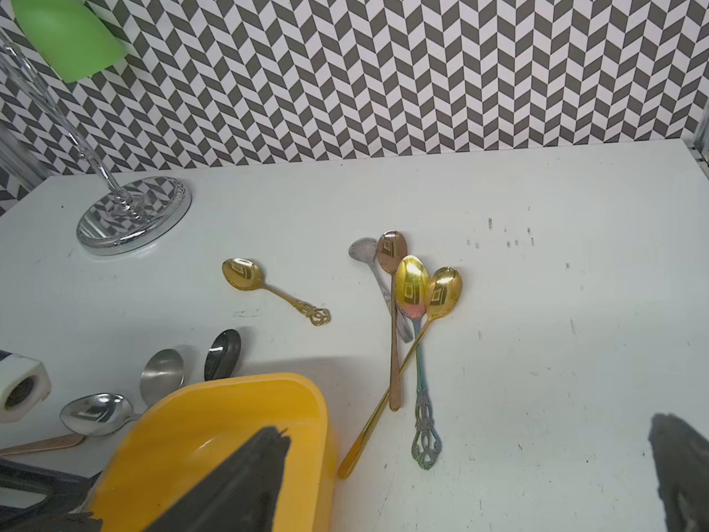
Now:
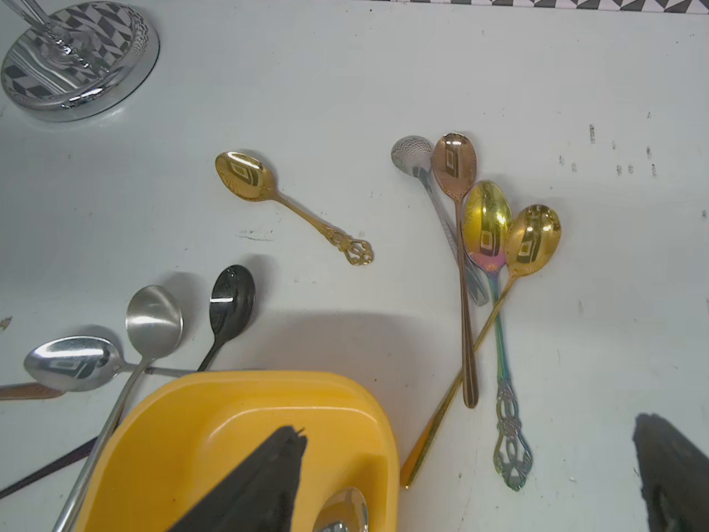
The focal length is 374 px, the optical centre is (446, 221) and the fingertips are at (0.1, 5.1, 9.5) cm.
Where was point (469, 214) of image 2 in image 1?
[397, 277]
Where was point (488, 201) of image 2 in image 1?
[410, 267]
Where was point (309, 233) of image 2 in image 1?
[285, 308]
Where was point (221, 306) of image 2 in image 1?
[216, 354]
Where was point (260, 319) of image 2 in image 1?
[241, 369]
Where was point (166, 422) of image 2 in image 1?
[166, 428]
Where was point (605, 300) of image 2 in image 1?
[498, 329]
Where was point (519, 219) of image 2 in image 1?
[433, 277]
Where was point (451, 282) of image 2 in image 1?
[385, 329]
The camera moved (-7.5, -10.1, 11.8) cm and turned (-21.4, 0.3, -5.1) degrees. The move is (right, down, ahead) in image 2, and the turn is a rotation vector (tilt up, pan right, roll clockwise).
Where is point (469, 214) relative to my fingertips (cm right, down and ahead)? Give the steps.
Match in image 1: (397, 277)
Lens distortion: small, but non-square pixels can throw off triangulation
Depth ≈ 31.1 cm
Right of the camera = (x − centre x) × depth ÷ focal length = (469 − 446) × 31.1 ÷ 374 = 1.9 cm
Down from the camera = (y − centre y) × depth ÷ focal length = (214 − 221) × 31.1 ÷ 374 = -0.6 cm
From the fingertips = (right, down, depth) − fingertips = (1.9, -0.6, 31.1) − (0.1, 5.1, 9.5) = (1.8, -5.7, 21.6) cm
Is that point where the fingertips would close? no
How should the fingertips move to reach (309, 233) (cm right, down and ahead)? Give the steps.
Match in image 1: (285, 308)
Lens distortion: small, but non-square pixels can throw off triangulation
Depth ≈ 33.2 cm
Right of the camera = (x − centre x) × depth ÷ focal length = (309 − 446) × 33.2 ÷ 374 = -12.2 cm
Down from the camera = (y − centre y) × depth ÷ focal length = (233 − 221) × 33.2 ÷ 374 = 1.1 cm
From the fingertips = (right, down, depth) − fingertips = (-12.2, 1.1, 33.2) − (0.1, 5.1, 9.5) = (-12.3, -4.0, 23.7) cm
Is that point where the fingertips would close? no
